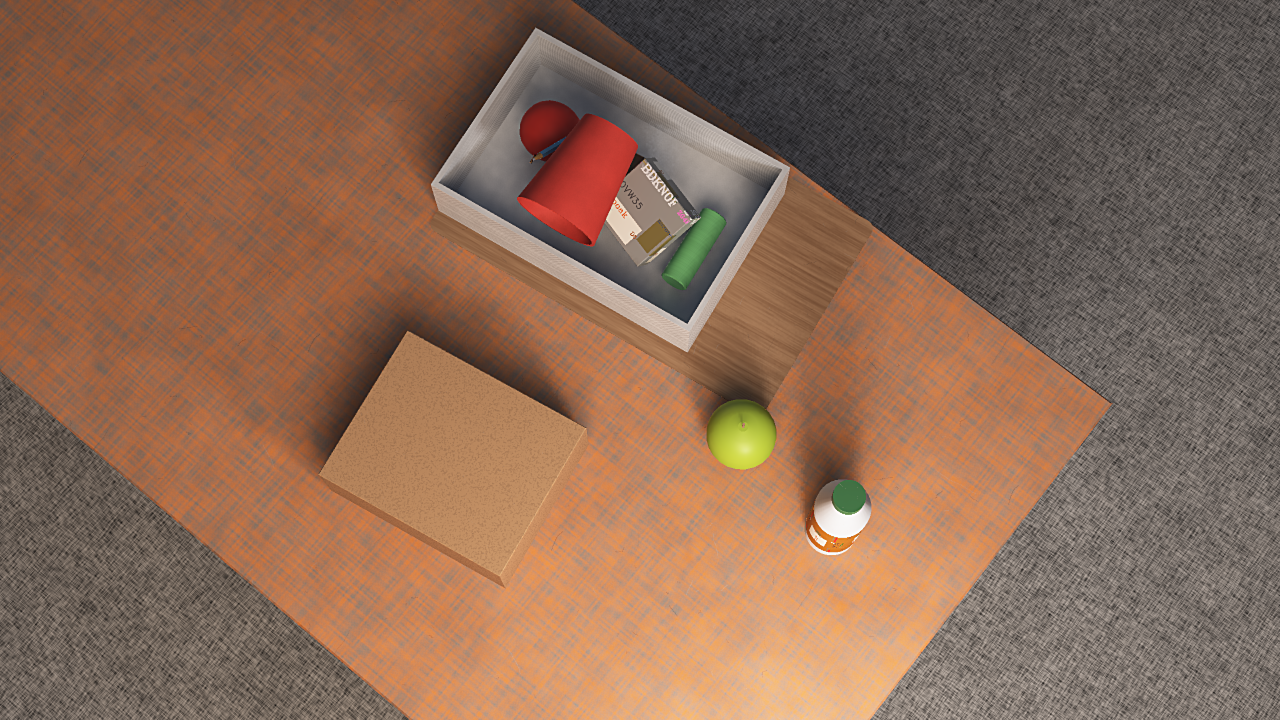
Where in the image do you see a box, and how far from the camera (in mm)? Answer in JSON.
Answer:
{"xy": [455, 458], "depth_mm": 1744}

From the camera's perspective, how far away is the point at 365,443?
174.8cm

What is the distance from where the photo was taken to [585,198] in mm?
1757

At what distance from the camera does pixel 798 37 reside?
260.8cm

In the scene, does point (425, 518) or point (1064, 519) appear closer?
point (425, 518)

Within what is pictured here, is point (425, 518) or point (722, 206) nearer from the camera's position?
point (425, 518)

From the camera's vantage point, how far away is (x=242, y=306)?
6.120 feet

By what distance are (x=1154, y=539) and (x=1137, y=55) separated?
27.56 inches

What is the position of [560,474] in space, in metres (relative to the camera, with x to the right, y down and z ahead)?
(-0.076, 0.110, 1.748)

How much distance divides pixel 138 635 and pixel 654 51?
1.072 metres

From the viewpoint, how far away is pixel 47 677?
7.750 ft

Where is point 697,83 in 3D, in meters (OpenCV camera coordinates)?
(0.082, -0.394, 2.588)

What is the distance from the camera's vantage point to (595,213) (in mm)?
1766

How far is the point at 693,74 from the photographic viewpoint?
2.592m

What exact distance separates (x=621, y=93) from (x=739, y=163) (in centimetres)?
14.2

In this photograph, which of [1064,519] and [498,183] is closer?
[498,183]

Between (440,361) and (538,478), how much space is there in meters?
0.151

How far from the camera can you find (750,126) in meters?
2.571
